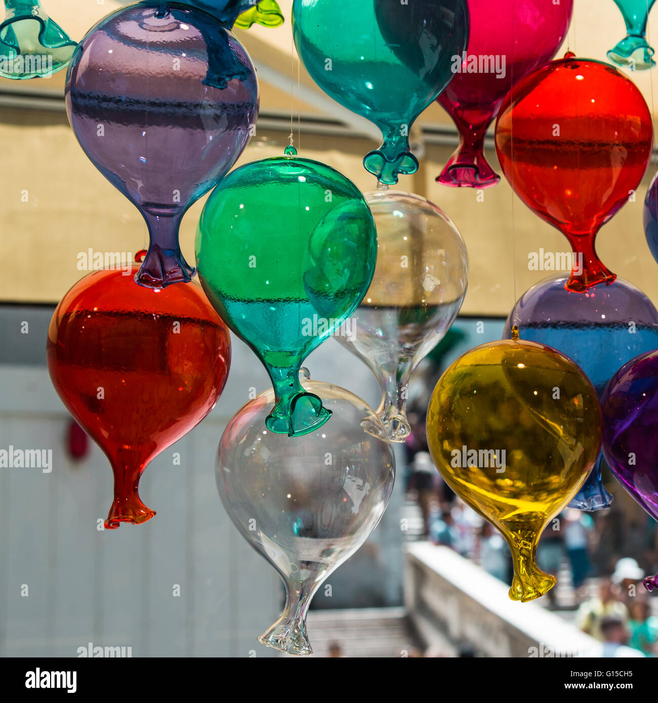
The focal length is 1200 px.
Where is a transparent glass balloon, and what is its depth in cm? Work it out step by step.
Pixel: (304, 494)
Opposite edges: (283, 650), (321, 382)
Size in pixels = √((321 - 283)² + (650 - 382)²) = 271 px
Physical size ≈ 16.2 cm
Depth = focal length · physical size / size in pixels = 1200 · 16.2 / 271 = 71.7 cm
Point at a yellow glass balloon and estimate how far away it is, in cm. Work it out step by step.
Pixel: (516, 441)
Opposite edges: (505, 340), (531, 600)
Size in pixels = √((531 - 505)² + (600 - 340)²) = 261 px
Physical size ≈ 15.2 cm
Depth = focal length · physical size / size in pixels = 1200 · 15.2 / 261 = 69.9 cm
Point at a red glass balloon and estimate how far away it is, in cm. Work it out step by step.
Pixel: (136, 371)
Opposite edges: (136, 266), (136, 523)
Size in pixels = 523 - 266 = 257 px
Physical size ≈ 15.7 cm
Depth = focal length · physical size / size in pixels = 1200 · 15.7 / 257 = 73.3 cm
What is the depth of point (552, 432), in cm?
69.0
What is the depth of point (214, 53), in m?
0.672
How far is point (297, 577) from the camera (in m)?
0.718
